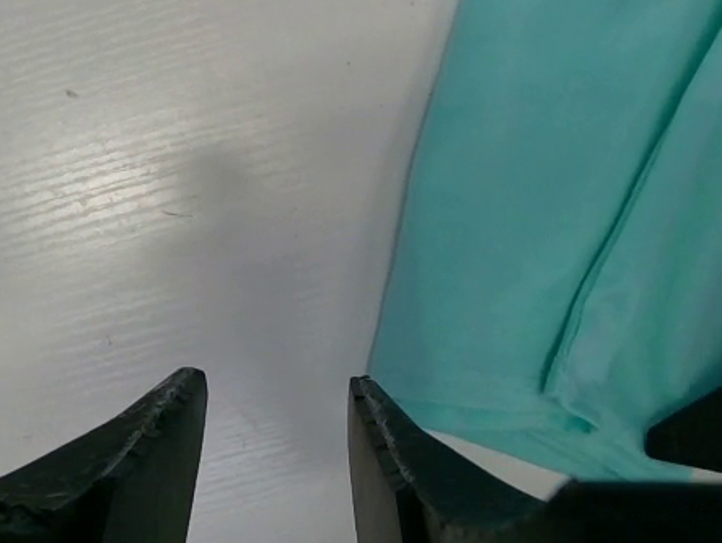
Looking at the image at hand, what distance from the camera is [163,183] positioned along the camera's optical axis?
0.788 feet

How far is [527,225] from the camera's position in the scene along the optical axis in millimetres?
272

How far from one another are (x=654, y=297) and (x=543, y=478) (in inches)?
3.68

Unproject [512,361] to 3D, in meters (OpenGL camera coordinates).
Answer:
(0.064, -0.038, -0.276)

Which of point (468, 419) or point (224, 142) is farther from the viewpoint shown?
point (468, 419)

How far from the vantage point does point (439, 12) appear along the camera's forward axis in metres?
0.255

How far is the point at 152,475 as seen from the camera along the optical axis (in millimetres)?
98

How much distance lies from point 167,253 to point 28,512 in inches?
7.35

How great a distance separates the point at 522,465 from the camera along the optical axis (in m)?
0.293

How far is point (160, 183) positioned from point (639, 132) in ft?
0.635

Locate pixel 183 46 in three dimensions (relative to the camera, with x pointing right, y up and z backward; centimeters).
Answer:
(-6.5, 8.2, -23.6)

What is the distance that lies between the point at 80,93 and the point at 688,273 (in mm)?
259

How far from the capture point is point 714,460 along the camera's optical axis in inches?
10.63

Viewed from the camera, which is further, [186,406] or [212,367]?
[212,367]

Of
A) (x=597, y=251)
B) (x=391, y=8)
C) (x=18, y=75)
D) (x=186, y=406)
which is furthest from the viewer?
(x=597, y=251)

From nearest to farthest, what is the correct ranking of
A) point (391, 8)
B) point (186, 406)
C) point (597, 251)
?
point (186, 406)
point (391, 8)
point (597, 251)

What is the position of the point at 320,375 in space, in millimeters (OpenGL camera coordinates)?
(-17, -43, -264)

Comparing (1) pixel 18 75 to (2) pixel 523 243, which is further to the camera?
(2) pixel 523 243

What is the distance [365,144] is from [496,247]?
6.8 cm

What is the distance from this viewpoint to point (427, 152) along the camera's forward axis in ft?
0.845

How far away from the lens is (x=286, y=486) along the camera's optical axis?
267mm

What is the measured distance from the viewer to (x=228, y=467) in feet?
0.855
